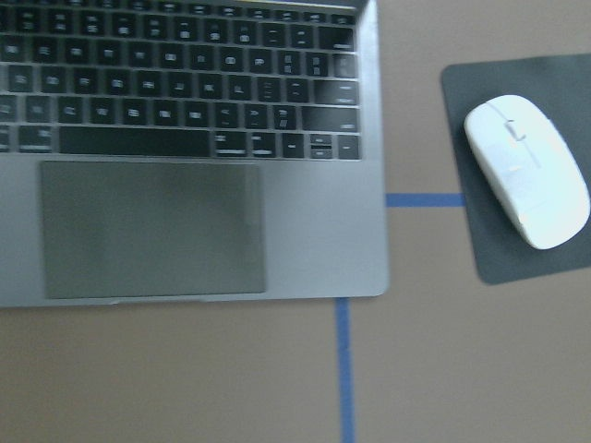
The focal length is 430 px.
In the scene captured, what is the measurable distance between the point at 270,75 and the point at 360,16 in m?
0.08

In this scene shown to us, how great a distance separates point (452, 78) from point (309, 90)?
10.6cm

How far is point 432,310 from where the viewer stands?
0.991 feet

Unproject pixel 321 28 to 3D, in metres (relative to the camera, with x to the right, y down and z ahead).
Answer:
(0.018, -0.132, 0.290)

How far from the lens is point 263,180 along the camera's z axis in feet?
0.93

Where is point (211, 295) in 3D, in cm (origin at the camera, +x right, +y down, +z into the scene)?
(-5.5, 4.7, 27.8)

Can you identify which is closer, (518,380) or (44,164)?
(44,164)

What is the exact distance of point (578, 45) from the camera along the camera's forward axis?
1.063 ft

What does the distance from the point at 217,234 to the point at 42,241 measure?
10.6cm

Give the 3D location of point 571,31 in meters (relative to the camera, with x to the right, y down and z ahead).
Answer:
(0.210, -0.146, 0.324)

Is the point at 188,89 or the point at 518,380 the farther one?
the point at 518,380

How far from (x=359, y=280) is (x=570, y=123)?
7.83 inches

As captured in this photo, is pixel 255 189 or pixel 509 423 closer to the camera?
pixel 255 189

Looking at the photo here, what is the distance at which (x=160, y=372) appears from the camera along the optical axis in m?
0.28

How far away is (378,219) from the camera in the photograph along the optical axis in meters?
0.29

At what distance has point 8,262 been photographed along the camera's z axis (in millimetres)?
261

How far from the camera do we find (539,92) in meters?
0.32

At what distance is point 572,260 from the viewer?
31.8 centimetres

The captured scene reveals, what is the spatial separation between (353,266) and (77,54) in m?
0.22

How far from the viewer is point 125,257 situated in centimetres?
27.0

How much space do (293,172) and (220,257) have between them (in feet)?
0.24
